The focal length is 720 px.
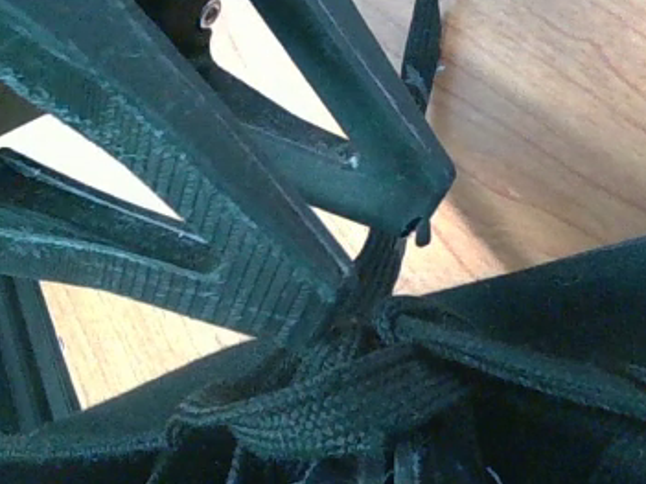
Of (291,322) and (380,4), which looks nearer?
(291,322)

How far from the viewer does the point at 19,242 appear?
103 mm

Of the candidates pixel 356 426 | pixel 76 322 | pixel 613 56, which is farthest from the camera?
pixel 76 322

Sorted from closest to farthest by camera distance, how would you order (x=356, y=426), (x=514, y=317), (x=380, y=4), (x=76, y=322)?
(x=356, y=426), (x=514, y=317), (x=380, y=4), (x=76, y=322)

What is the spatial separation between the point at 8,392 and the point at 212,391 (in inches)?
8.04

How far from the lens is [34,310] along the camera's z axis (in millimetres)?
280

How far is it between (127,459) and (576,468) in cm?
6.1

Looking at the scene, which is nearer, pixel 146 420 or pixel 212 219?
pixel 212 219

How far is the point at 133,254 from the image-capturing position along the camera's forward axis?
9.9 cm

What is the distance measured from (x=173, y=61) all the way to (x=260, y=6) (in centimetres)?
3.1

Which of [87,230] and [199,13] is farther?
[199,13]

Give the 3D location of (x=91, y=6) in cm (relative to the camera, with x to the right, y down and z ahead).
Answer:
(-2.6, -2.7, 8.2)

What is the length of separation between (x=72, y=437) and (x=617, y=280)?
0.087 meters

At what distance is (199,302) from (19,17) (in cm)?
4.1

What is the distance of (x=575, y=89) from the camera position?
163mm

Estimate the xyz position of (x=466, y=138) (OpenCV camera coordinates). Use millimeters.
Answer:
(36, -26, 178)

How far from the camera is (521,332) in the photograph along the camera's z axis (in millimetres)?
122

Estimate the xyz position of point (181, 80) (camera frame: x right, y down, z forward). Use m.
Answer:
(-0.017, -0.019, 0.086)

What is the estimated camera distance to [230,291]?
94 mm

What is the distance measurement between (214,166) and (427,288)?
98 millimetres

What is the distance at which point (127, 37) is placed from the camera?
3.28 inches

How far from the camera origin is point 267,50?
23.7 cm

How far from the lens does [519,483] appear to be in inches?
3.52
